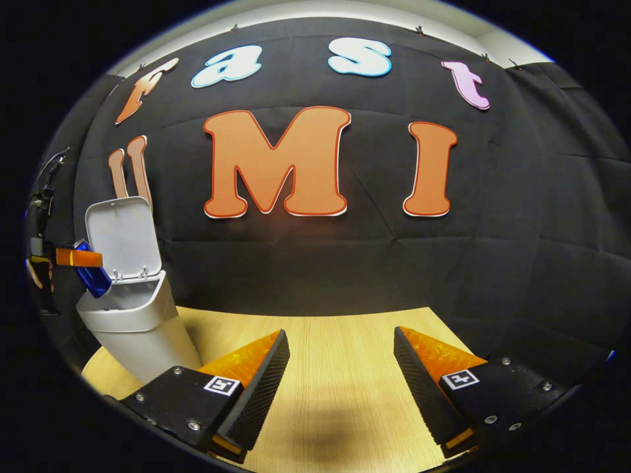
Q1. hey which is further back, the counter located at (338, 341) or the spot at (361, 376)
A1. counter located at (338, 341)

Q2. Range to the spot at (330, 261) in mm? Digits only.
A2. 570

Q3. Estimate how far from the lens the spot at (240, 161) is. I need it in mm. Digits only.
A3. 454

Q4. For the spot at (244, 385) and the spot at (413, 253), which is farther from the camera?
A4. spot at (413, 253)

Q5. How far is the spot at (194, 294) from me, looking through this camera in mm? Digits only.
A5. 611

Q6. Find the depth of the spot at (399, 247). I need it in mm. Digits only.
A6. 566

